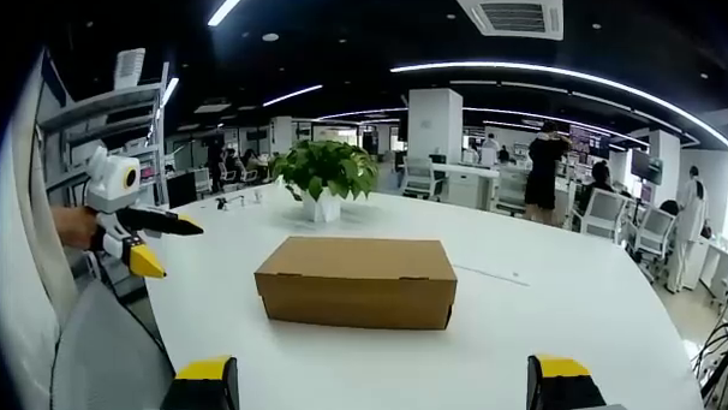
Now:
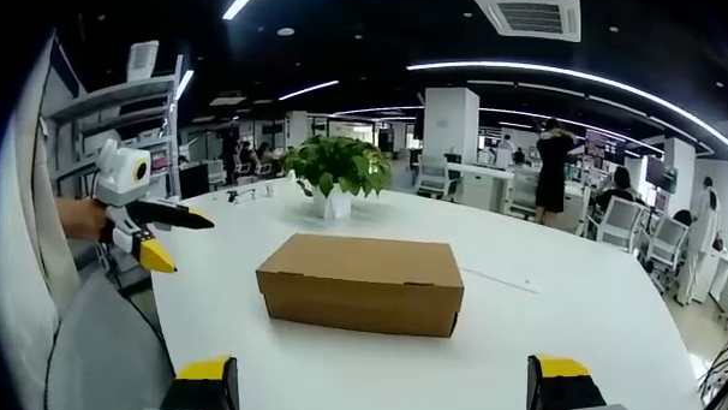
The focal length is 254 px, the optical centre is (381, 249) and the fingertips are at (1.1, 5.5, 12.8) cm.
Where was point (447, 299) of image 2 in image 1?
[441, 292]
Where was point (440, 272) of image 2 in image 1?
[432, 267]
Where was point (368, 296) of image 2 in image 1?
[364, 293]
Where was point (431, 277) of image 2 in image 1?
[425, 271]
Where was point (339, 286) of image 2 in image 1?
[335, 285]
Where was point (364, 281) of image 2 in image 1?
[360, 279]
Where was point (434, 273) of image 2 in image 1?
[427, 268]
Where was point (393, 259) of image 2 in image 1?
[386, 256]
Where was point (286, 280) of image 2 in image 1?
[284, 281]
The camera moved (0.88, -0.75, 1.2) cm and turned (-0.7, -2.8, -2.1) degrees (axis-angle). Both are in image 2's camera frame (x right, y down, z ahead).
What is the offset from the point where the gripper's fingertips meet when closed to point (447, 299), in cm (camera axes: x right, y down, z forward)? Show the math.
In image 1: (441, 292)
Lens distortion: small
Corrected for the turn = (441, 292) rotated by (0.7, 2.8, 2.1) degrees = (453, 292)
Disparity in y = 292 - 299 = -7 px, too small to triangulate
Estimated depth ≈ 32.6 cm
Right of the camera ≈ 8.7 cm
Down from the camera ≈ 6.6 cm
Offset = (right, down, depth) - fingertips = (8.7, 6.6, 32.6) - (1.1, 5.5, 12.8) = (7.6, 1.1, 19.8) cm
If I closed now, would that point be between the fingertips? no
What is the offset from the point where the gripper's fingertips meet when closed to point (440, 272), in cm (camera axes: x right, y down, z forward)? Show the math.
In image 1: (432, 267)
Lens distortion: small
Corrected for the turn = (432, 267) rotated by (0.7, 2.8, 2.1) degrees = (444, 266)
Disparity in y = 266 - 272 = -6 px, too small to triangulate
Estimated depth ≈ 35.4 cm
Right of the camera ≈ 8.4 cm
Down from the camera ≈ 3.2 cm
Offset = (right, down, depth) - fingertips = (8.4, 3.2, 35.4) - (1.1, 5.5, 12.8) = (7.3, -2.3, 22.6) cm
If I closed now, would that point be between the fingertips? no
